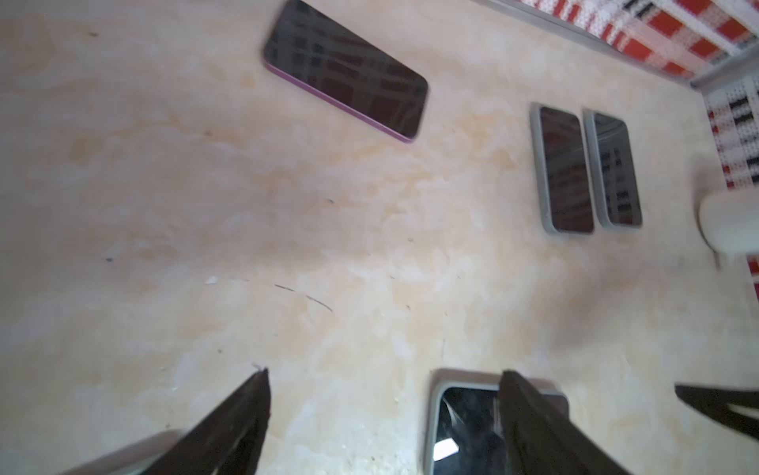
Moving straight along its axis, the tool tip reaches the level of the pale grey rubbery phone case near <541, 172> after 23.8 cm.
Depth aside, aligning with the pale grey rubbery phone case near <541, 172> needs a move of 18.2 cm to the right and 1.1 cm up.
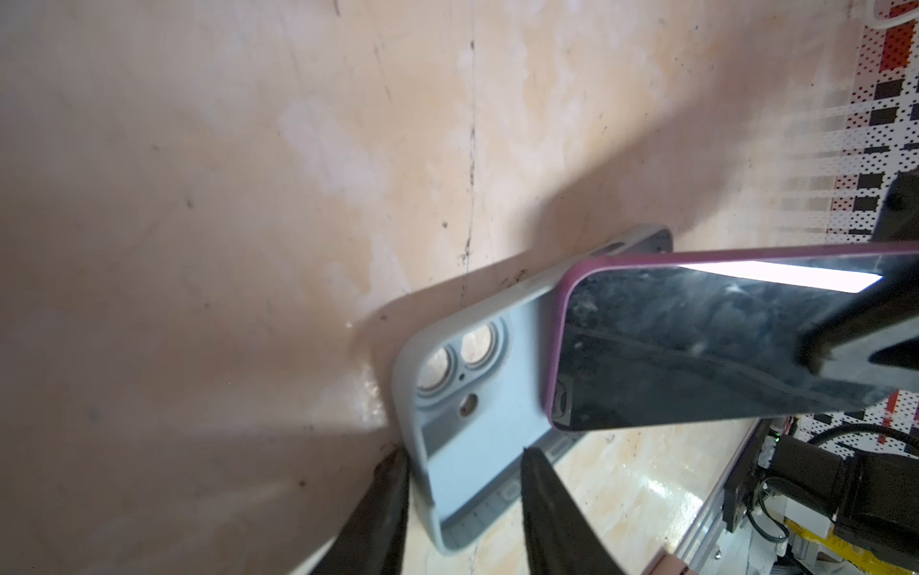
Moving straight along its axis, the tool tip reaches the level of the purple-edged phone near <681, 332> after 3.0 cm.
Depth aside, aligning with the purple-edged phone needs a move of 7.5 cm to the right and 2.4 cm up.
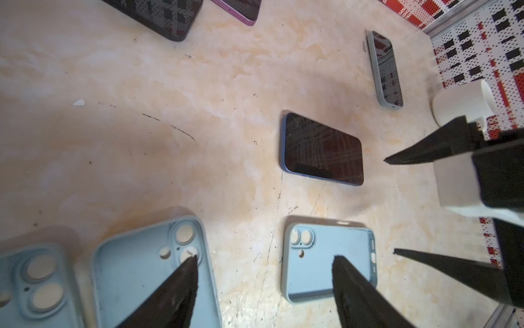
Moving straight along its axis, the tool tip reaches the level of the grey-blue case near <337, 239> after 10.8 cm.
